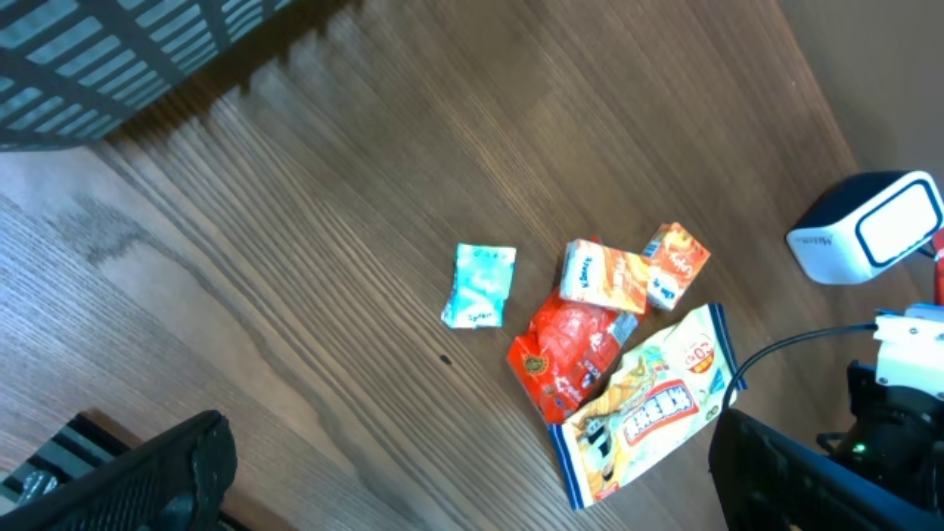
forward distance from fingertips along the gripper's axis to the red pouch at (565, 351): 0.28 metres
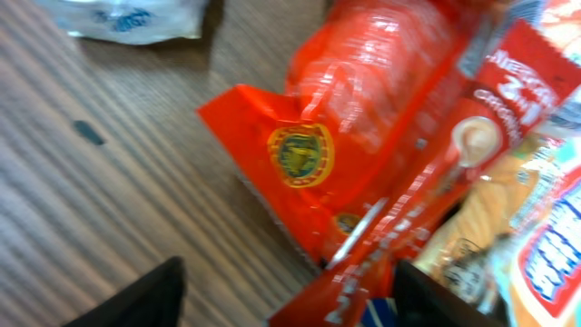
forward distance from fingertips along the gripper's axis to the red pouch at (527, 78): 0.03 metres
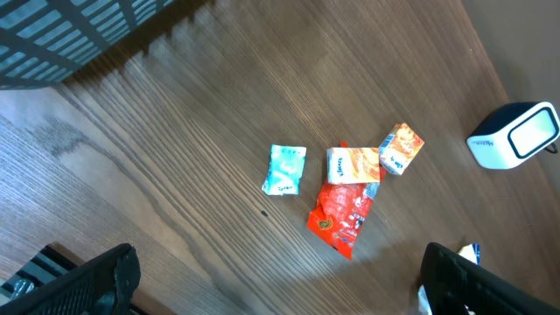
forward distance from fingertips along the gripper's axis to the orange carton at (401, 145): 0.36 metres
